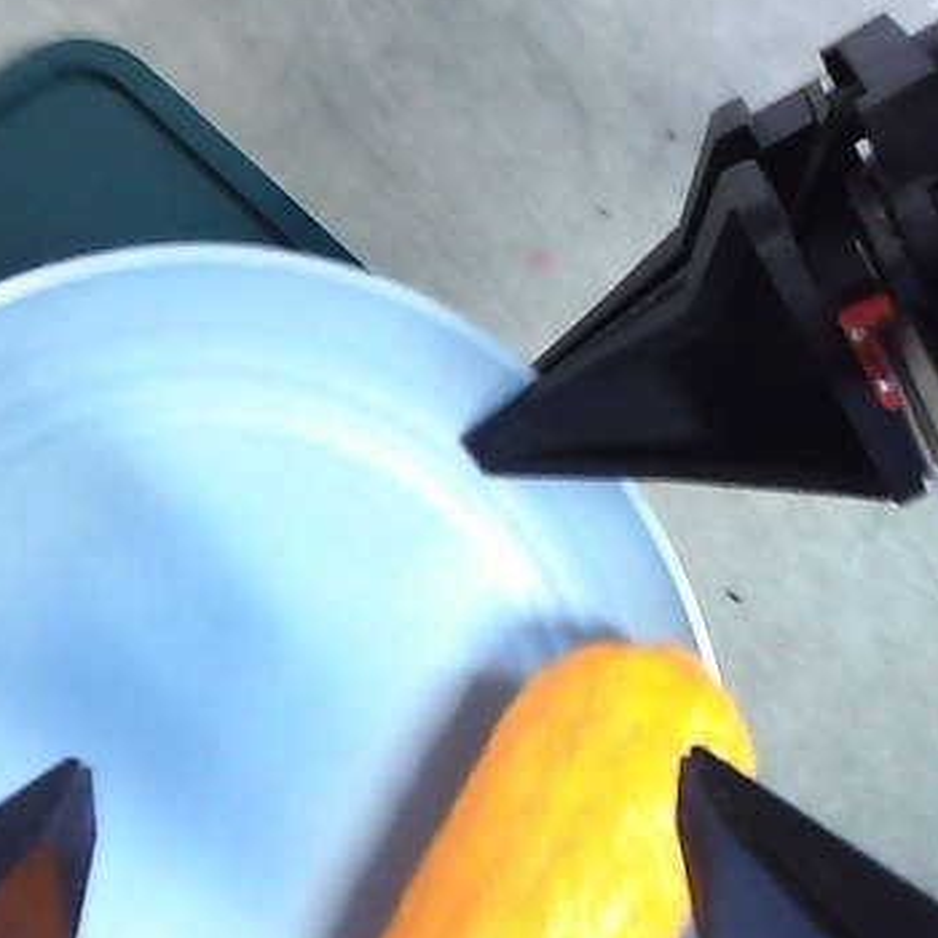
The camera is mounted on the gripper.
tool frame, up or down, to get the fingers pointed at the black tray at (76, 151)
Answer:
up
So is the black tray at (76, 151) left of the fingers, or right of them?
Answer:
left
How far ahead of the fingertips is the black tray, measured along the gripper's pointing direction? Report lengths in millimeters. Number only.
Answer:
300
